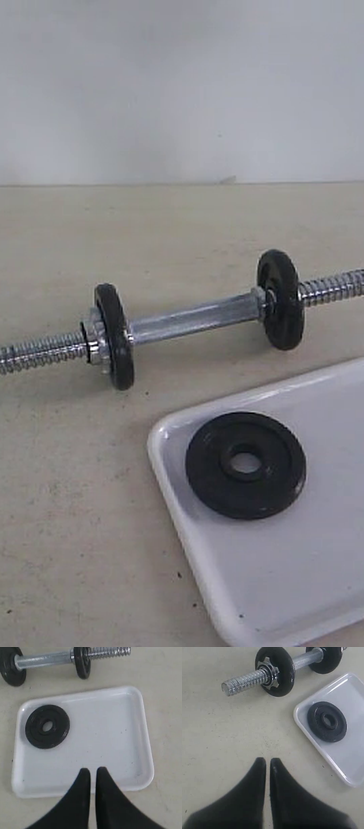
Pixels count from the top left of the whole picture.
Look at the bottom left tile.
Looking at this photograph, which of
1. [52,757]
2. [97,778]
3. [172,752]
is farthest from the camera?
[52,757]

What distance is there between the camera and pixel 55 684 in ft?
1.444

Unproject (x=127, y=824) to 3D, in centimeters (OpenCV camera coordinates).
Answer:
(1.2, 2.8, 6.5)

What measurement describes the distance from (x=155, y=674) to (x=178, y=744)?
15.5 centimetres

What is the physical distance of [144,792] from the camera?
1.095 ft

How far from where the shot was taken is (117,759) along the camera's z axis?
0.361 meters

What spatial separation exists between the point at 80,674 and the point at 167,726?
19.6cm

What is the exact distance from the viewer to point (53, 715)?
40.2cm

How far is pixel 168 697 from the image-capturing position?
1.242 ft

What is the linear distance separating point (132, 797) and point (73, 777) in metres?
0.112

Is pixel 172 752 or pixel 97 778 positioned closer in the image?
pixel 97 778

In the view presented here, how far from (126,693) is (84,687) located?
3.75 inches

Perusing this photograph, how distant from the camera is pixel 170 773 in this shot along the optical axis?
1.100ft

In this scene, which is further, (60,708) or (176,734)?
(60,708)

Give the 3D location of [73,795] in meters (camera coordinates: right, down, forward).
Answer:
(-0.008, 0.025, 0.085)

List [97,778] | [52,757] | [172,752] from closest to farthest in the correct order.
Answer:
[97,778]
[172,752]
[52,757]

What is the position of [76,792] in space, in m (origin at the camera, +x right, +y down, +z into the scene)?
(-0.007, 0.024, 0.087)

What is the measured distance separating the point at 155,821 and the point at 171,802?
1.56 inches

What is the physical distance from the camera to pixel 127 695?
397mm

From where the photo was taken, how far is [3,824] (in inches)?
14.34

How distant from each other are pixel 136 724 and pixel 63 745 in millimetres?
149

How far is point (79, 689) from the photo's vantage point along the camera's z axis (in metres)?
0.424

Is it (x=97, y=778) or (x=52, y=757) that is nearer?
(x=97, y=778)
